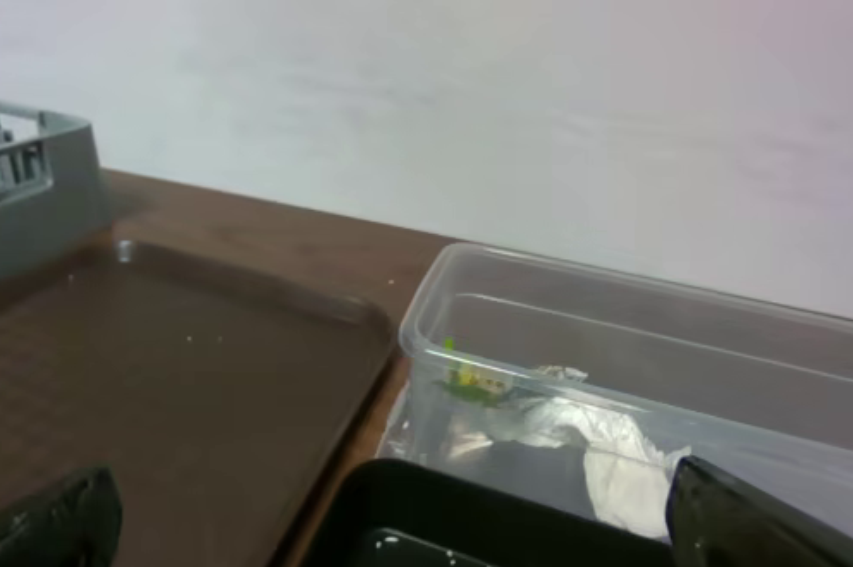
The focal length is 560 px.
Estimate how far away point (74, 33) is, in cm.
63.3
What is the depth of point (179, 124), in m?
0.649
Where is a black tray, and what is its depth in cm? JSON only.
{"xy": [508, 538], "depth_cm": 26.4}
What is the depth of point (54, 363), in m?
0.373
